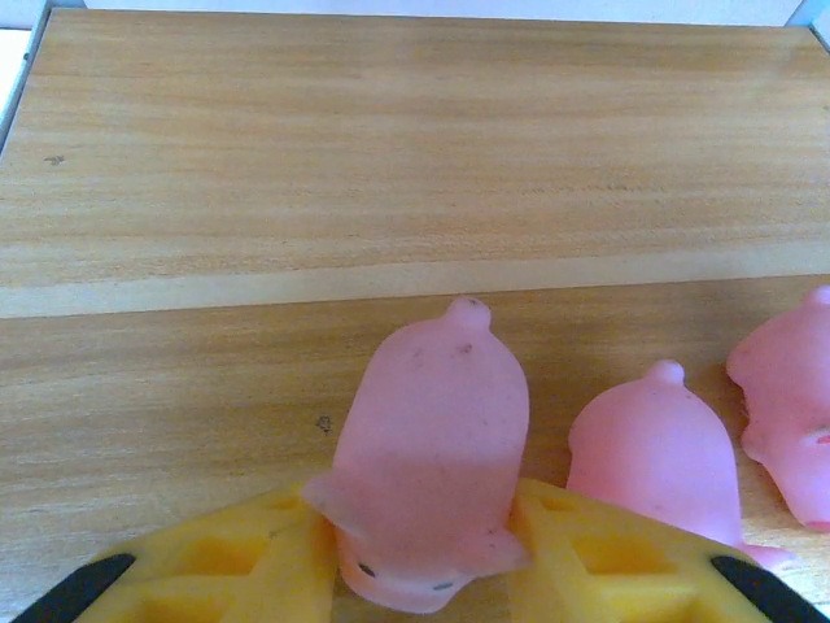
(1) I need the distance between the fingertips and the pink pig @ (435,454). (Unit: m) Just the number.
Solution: 0.021
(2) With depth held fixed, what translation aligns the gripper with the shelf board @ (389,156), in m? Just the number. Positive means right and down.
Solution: -0.009, -0.047
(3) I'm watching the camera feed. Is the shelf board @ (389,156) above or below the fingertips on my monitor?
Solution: Above
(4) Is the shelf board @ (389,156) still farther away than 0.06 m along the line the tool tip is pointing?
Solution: Yep
